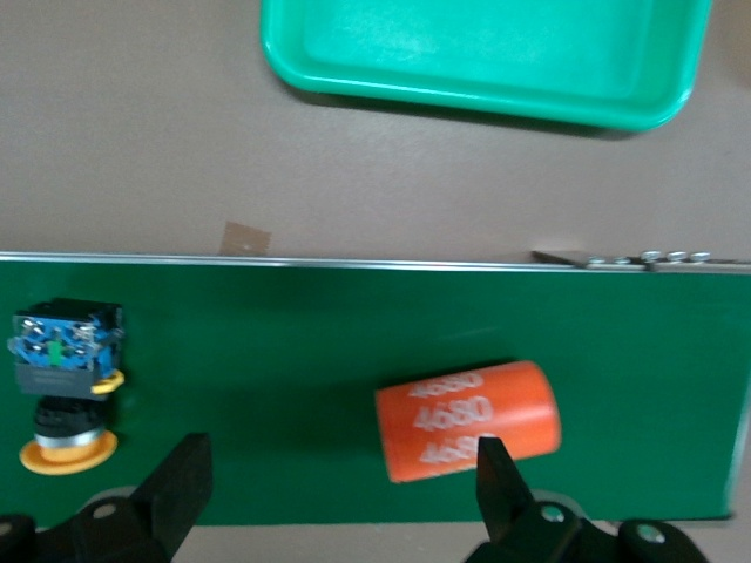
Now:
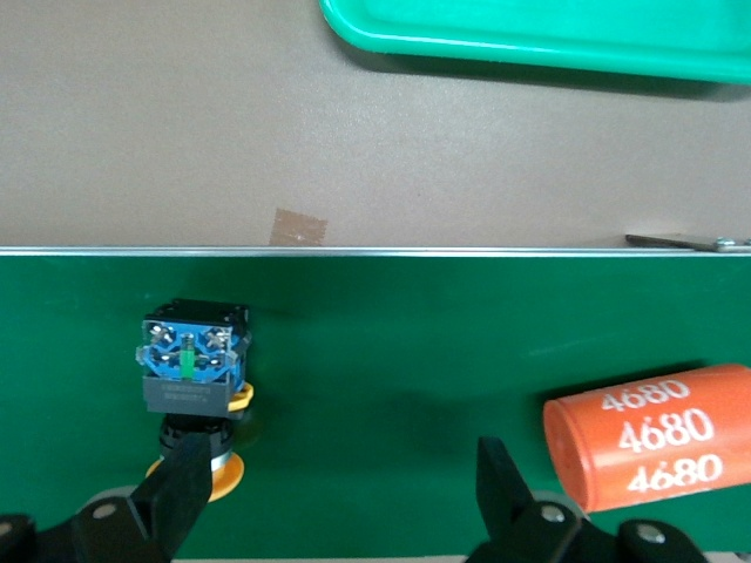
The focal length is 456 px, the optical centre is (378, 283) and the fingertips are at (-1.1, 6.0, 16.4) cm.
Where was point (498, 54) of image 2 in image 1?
[414, 96]
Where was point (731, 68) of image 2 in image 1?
[610, 115]
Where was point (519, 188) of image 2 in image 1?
[438, 208]
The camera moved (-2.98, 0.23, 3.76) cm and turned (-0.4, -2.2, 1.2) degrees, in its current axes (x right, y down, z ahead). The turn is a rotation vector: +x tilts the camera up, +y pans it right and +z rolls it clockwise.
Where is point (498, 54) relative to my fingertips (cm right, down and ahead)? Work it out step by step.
Same point in image 1: (414, 96)
Lens distortion: small
Without the rotation = (414, 96) rotated by (0.4, 2.2, -1.2) degrees = (428, 91)
Parallax in x = 428 − 498 = -70 px
Pixels from centre = 428 − 378 = 50 px
Depth = (focal length × move right − pixels from centre × move ahead) / parallax = (456 × (-2.98) − 50 × 3.76) / (-70) = (-1358.88 − 188) / (-70) = -1546.88 / (-70) = 22.1 cm
Right of the camera = (x − centre x) × depth / focal length = (498 − 378) × 22.1 / 456 = 5.8 cm
Down from the camera = (y − centre y) × depth / focal length = (54 − 283) × 22.1 / 456 = -11.1 cm
From the fingertips = (right, down, depth) − fingertips = (5.8, -11.1, 22.1) − (-1.1, 6.0, 16.4) = (6.9, -17.1, 5.7) cm
Would closing now pinch that exact spot? no
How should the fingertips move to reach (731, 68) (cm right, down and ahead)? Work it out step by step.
Same point in image 1: (610, 115)
Lens distortion: small
Without the rotation = (610, 115) rotated by (0.4, 2.2, -1.2) degrees = (629, 103)
Parallax in x = 629 − 731 = -102 px
Pixels from centre = 629 − 378 = 251 px
Depth = (focal length × move right − pixels from centre × move ahead) / parallax = (456 × (-2.98) − 251 × 3.76) / (-102) = (-1358.88 − 943.76) / (-102) = -2302.64 / (-102) = 22.6 cm
Right of the camera ≈ 17.7 cm
Down from the camera ≈ -10.7 cm
From the fingertips = (right, down, depth) − fingertips = (17.7, -10.7, 22.6) − (-1.1, 6.0, 16.4) = (18.8, -16.7, 6.2) cm
Would closing now pinch that exact spot? no
